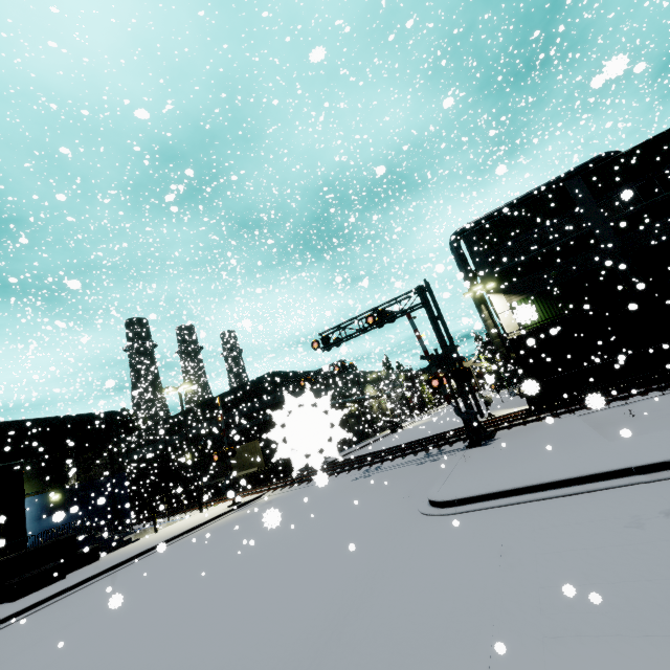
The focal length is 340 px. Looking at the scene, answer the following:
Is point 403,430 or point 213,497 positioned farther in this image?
point 403,430

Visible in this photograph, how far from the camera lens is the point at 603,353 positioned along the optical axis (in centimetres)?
1950

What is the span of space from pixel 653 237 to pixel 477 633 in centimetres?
2916

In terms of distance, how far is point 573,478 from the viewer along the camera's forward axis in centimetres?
815

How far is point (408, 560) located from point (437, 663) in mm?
3140

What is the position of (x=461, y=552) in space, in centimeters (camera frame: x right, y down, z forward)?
(256, 441, 680)

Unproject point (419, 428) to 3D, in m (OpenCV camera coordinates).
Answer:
(10.79, 11.99, 42.88)

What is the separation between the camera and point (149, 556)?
16.6 metres

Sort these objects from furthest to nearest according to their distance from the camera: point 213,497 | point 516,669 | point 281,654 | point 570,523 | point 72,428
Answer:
point 213,497, point 72,428, point 570,523, point 281,654, point 516,669

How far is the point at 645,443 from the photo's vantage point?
29.3 feet

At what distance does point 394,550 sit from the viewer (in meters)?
7.93

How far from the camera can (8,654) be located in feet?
30.2

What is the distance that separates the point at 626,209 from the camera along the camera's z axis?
2383 centimetres

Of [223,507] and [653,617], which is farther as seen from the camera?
[223,507]

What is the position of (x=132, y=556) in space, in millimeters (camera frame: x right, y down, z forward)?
(-9987, 10916, 16516)

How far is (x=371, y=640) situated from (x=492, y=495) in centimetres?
541

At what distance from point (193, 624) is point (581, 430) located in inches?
543

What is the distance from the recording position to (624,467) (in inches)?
304

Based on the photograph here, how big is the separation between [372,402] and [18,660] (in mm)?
51780

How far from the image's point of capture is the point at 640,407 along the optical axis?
46.6ft

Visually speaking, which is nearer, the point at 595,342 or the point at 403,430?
the point at 595,342

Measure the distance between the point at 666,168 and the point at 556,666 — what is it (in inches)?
1250

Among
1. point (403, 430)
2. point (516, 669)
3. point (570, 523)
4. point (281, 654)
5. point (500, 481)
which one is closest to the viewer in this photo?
point (516, 669)
